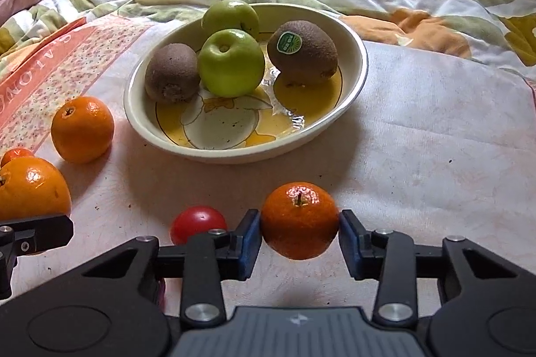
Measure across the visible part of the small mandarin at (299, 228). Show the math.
True size ≈ 3.4 cm
Endpoints: (299, 181), (299, 260)
Size in the image = 260 − 181 = 79 px
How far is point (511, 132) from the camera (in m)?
0.229
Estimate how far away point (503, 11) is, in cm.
71.4
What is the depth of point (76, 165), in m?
0.238
